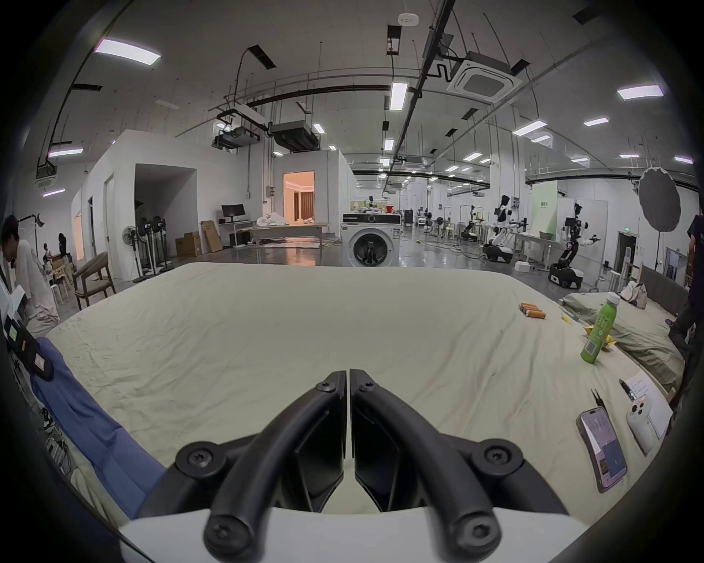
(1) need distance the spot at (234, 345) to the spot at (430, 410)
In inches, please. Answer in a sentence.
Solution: The segment joining the spot at (234, 345) and the spot at (430, 410) has a length of 15.7 inches.
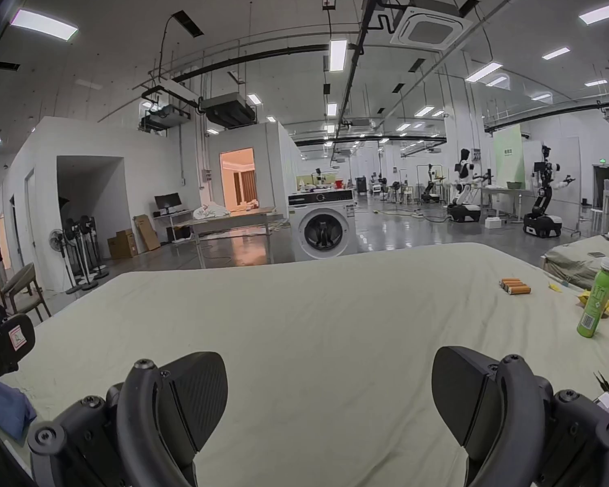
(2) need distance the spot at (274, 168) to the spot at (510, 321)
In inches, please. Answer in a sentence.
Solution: The segment joining the spot at (274, 168) and the spot at (510, 321) has a length of 268.3 inches.
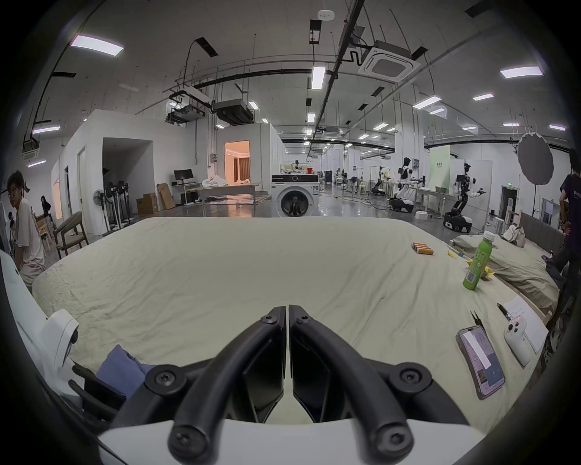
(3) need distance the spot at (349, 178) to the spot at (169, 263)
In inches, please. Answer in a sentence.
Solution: The segment joining the spot at (349, 178) and the spot at (169, 263) has a length of 308.5 inches.
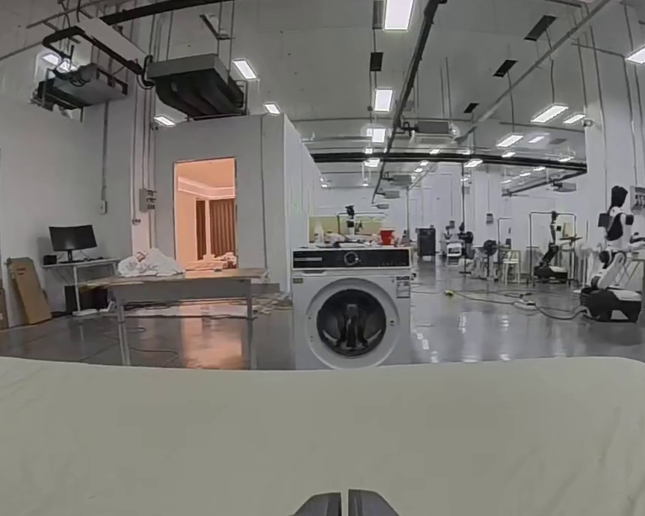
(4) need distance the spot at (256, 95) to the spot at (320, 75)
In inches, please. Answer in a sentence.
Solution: The segment joining the spot at (256, 95) and the spot at (320, 75) has a length of 56.1 inches.
